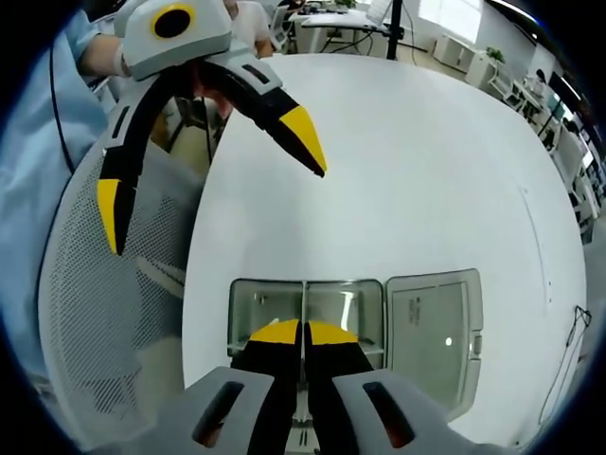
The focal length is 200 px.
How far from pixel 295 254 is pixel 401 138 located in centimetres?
23.6

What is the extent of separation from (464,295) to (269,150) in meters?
0.294

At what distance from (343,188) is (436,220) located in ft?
0.404

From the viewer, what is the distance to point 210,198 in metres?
0.235

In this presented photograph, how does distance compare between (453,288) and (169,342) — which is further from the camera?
(169,342)

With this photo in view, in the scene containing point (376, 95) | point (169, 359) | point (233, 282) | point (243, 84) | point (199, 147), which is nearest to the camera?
point (243, 84)

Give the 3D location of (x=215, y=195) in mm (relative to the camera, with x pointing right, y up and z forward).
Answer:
(-113, 46, 236)

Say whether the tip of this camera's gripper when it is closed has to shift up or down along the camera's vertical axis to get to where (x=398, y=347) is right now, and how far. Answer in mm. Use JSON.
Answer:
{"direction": "down", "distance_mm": 34}

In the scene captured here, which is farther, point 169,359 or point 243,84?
point 169,359

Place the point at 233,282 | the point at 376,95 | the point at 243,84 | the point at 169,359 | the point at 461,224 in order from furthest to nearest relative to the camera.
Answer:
the point at 376,95
the point at 461,224
the point at 169,359
the point at 233,282
the point at 243,84

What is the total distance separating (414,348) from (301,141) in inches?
7.30

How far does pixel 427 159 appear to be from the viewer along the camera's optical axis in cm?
24.0

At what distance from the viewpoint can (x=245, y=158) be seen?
256 mm

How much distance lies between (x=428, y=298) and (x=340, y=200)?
13.9 centimetres

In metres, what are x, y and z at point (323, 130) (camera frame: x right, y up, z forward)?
(0.029, 0.150, 0.269)

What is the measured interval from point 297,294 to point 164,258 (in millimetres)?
166

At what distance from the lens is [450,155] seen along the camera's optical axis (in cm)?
24.3

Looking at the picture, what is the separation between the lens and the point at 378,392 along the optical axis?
4.7 cm

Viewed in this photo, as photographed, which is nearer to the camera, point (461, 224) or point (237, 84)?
point (237, 84)

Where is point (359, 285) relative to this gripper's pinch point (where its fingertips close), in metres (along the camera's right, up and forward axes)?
(0.038, 0.021, 0.019)

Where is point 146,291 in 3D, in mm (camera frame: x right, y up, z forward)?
(-182, -69, 172)

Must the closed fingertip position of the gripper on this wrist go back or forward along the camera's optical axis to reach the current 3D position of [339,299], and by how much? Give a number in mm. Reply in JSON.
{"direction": "forward", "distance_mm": 55}

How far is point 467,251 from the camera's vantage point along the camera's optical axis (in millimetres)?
186

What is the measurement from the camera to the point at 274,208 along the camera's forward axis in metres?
0.223

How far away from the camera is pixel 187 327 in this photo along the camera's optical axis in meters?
0.175

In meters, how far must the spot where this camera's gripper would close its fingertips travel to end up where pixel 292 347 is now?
0.050

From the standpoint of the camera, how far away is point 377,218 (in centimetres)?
21.0
